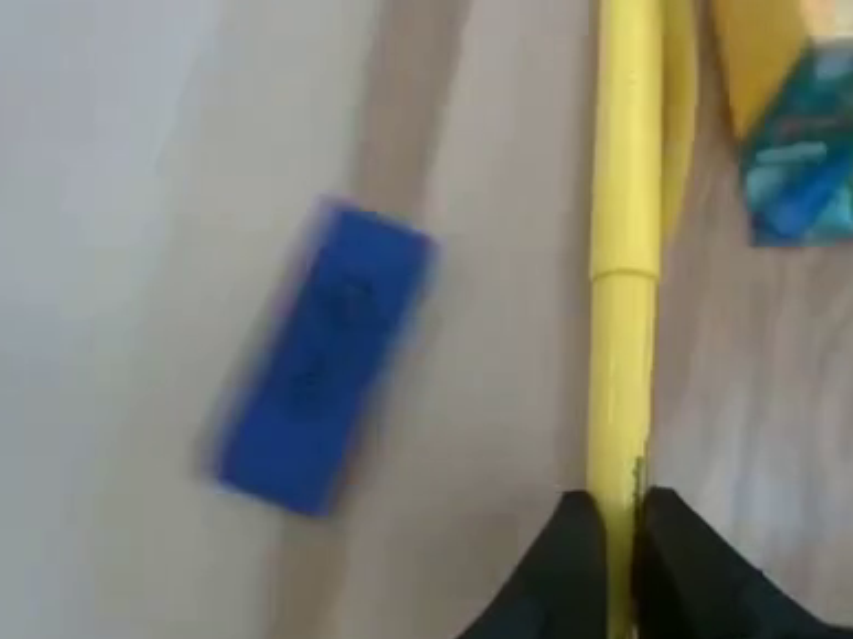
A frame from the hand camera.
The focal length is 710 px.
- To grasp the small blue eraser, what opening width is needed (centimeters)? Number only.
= 1.8
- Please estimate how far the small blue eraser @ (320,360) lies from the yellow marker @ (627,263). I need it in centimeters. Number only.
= 4.9
